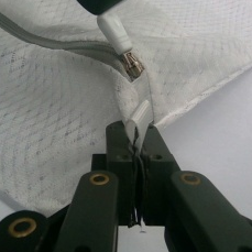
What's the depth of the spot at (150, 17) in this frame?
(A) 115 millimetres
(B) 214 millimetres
B
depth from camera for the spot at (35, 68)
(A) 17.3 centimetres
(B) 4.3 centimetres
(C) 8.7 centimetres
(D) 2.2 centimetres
A
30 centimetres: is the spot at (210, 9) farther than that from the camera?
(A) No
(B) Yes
A
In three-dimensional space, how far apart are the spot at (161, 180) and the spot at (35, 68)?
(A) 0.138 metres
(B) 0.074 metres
A
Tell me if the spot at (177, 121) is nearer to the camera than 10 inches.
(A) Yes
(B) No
A
